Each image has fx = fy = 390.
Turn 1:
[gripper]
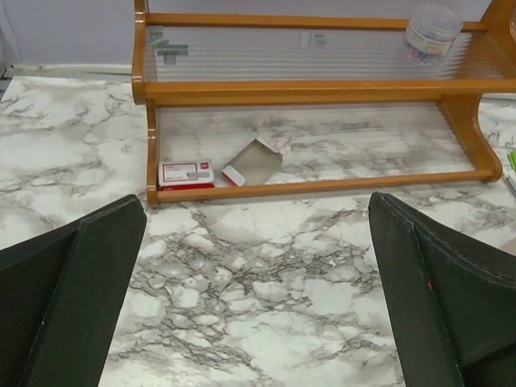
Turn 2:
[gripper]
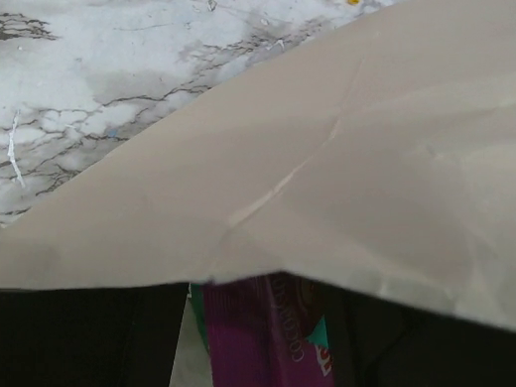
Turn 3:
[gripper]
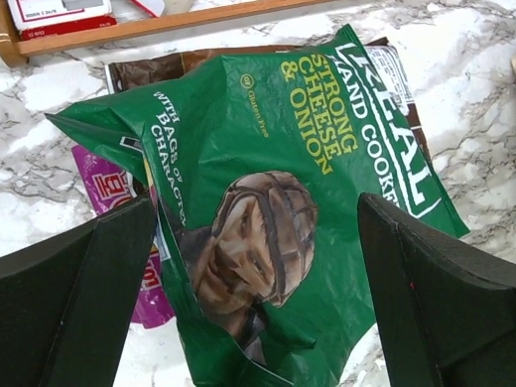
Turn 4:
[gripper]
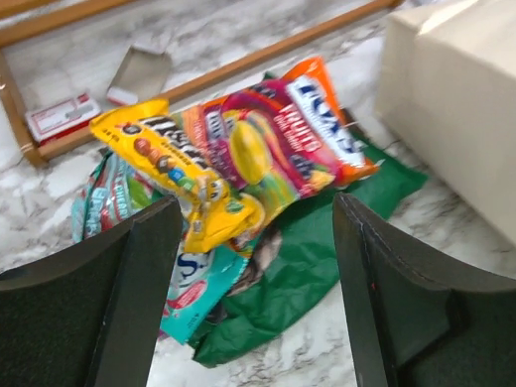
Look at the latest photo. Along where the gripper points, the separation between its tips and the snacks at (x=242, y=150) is 107 mm.
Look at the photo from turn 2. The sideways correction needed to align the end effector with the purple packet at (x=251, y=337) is 2 mm left.
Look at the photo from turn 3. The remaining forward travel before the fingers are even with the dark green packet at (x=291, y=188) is 50 mm.
